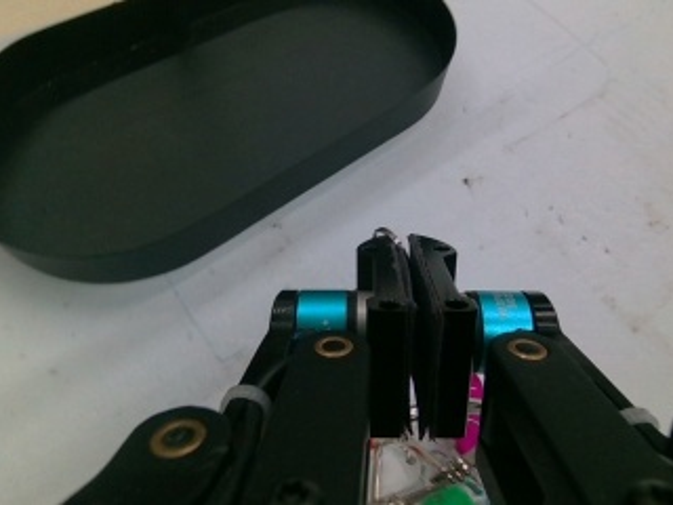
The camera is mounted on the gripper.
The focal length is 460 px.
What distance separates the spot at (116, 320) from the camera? around 216 millimetres
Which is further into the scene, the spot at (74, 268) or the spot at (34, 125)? the spot at (34, 125)
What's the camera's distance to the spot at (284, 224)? around 242 millimetres
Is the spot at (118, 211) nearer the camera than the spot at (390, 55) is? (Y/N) Y
